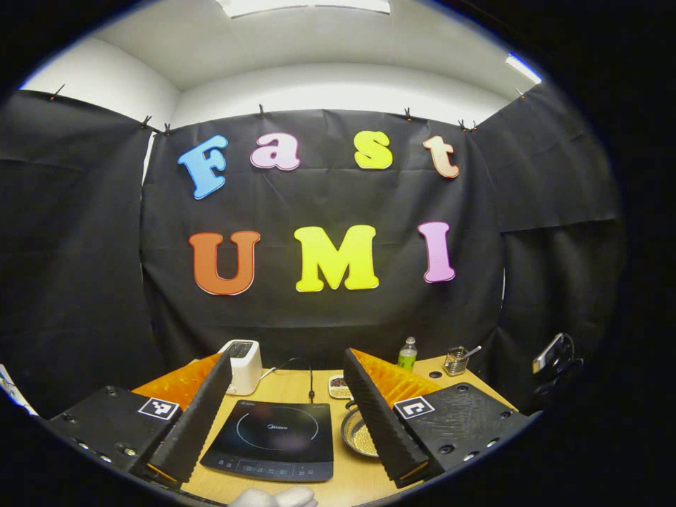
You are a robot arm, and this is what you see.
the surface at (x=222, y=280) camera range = 81.0 cm
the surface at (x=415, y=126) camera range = 96.2 cm
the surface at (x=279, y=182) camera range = 86.0 cm
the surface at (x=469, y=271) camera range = 95.7 cm
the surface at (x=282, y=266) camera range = 84.8 cm
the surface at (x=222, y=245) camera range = 81.7 cm
